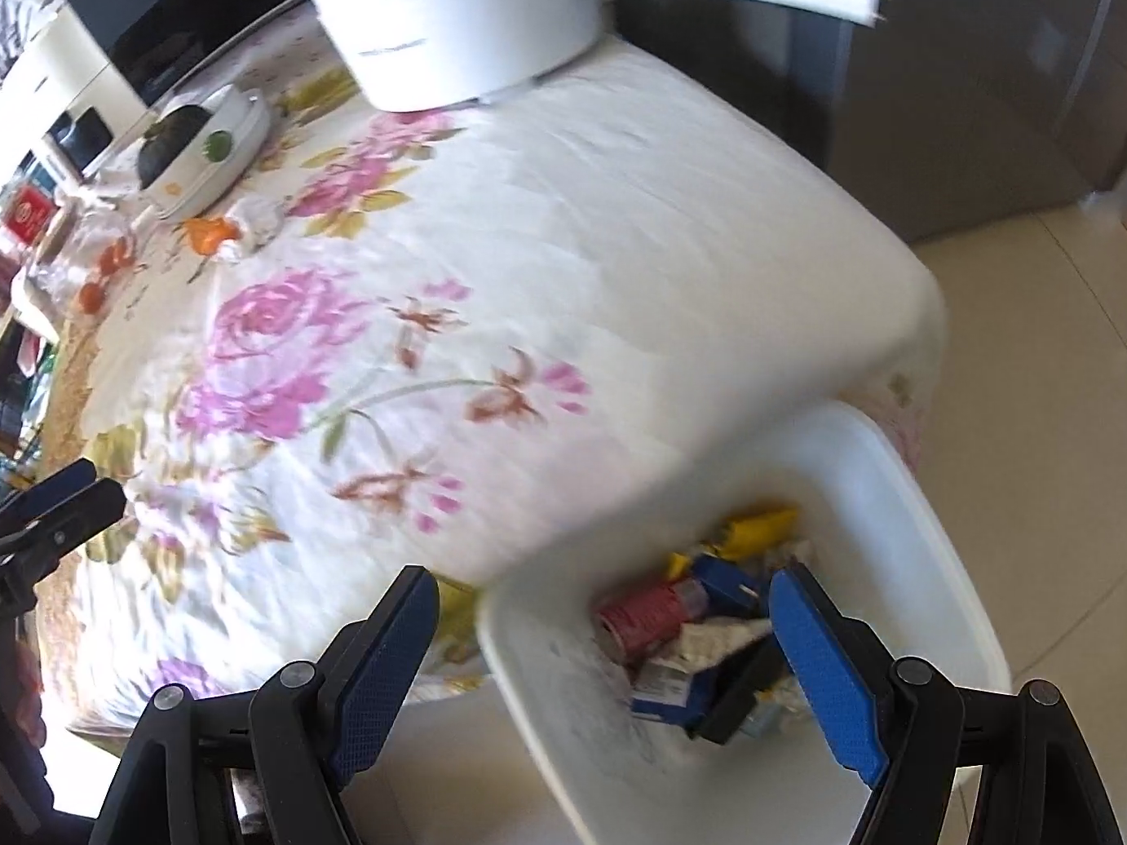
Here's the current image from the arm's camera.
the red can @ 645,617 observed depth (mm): 366
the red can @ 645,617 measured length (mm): 93
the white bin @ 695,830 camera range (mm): 255
